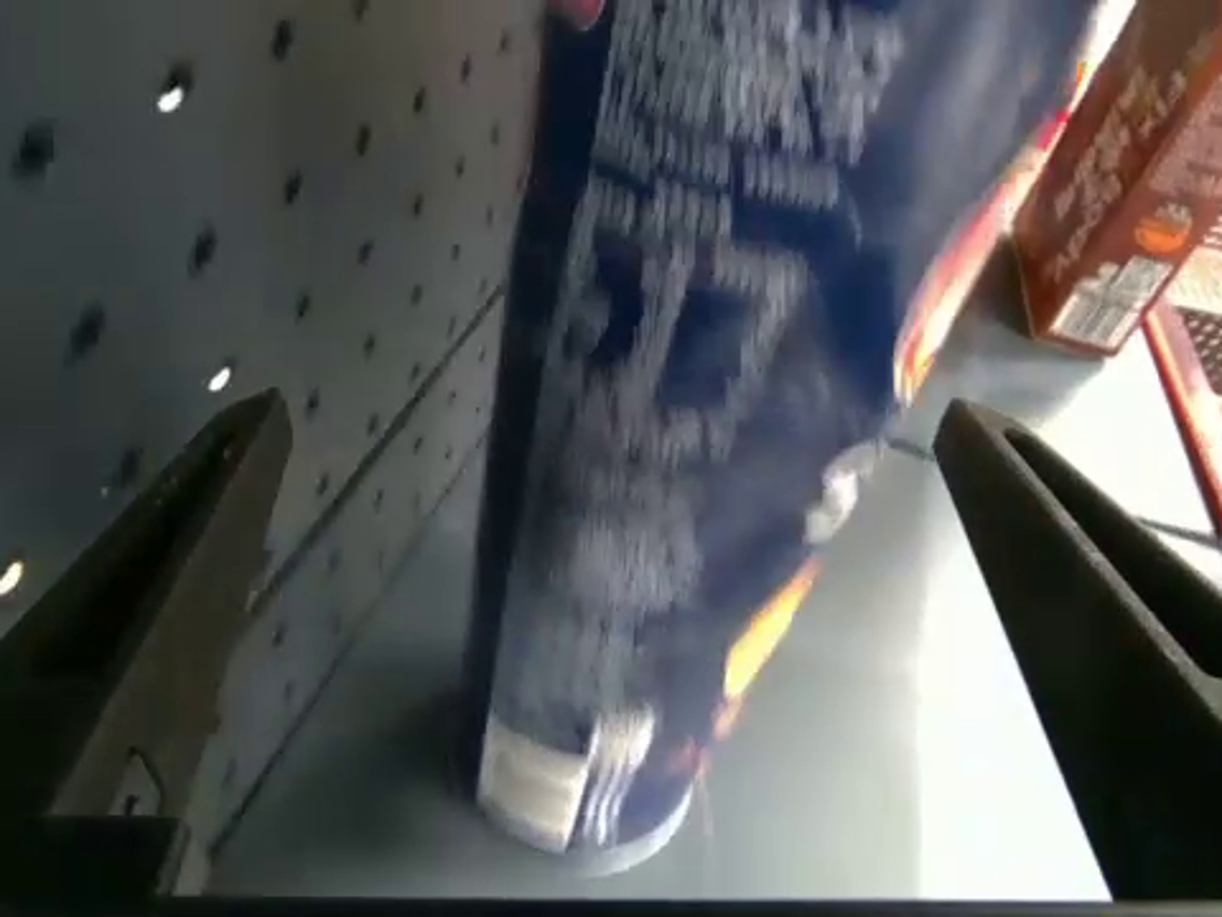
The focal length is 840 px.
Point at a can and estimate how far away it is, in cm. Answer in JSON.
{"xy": [782, 138], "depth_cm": 9.0}
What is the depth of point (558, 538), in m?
0.136
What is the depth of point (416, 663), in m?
0.248
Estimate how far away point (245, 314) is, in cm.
14.9
